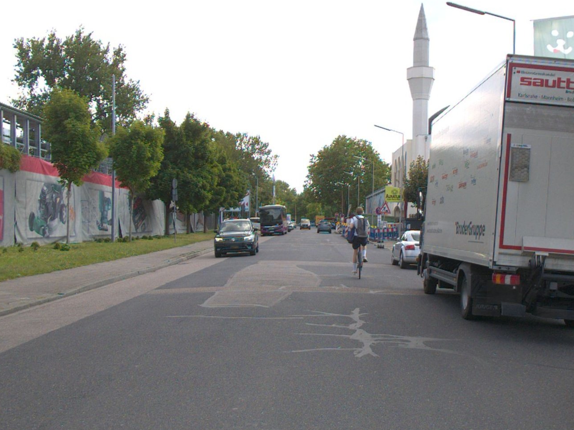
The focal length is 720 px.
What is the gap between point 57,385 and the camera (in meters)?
6.82

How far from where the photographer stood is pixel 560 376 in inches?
287

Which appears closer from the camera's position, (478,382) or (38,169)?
(478,382)

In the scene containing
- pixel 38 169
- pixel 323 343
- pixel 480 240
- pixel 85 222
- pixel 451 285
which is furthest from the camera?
pixel 85 222

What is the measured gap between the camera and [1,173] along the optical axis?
3075cm

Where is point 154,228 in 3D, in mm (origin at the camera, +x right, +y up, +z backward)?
(-10279, -1005, -56386)

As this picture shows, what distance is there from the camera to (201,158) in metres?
54.6

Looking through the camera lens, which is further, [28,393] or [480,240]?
[480,240]

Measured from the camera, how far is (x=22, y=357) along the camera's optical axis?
8379 millimetres

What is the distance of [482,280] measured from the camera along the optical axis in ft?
37.0

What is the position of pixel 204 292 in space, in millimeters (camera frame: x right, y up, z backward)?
(-1740, -1570, -15262)

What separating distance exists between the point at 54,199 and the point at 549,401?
112 ft

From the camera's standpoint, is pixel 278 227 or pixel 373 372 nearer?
pixel 373 372

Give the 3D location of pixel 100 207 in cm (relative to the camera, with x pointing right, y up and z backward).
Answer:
(-1122, 42, -4410)

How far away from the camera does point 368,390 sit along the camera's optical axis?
6.43 meters

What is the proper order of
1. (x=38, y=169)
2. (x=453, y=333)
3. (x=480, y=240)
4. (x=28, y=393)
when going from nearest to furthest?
(x=28, y=393), (x=453, y=333), (x=480, y=240), (x=38, y=169)

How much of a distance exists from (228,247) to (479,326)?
912 inches

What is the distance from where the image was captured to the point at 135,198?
53010mm

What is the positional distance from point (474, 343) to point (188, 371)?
12.8ft

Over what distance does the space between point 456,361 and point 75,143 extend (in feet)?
89.9

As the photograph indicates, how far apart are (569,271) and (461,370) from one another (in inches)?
191

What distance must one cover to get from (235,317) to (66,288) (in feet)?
25.0

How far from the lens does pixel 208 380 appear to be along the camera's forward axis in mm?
7263
